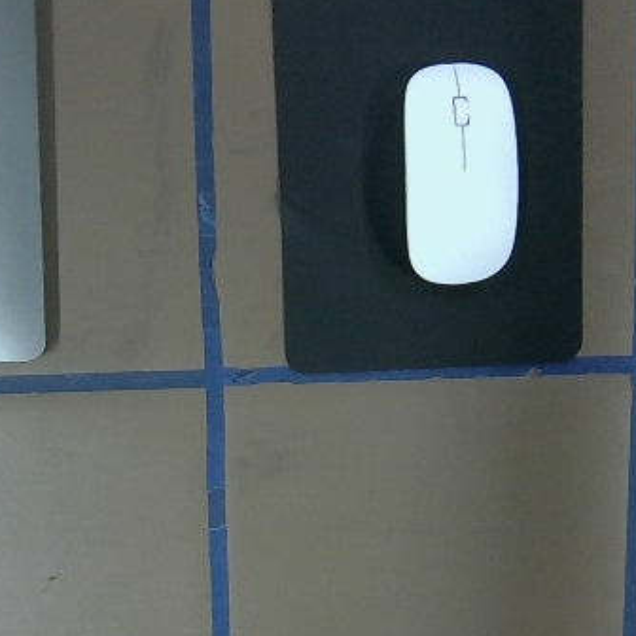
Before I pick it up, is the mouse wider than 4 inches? no
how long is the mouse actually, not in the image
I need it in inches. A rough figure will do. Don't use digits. four inches
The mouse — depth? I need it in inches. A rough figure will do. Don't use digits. eighteen inches
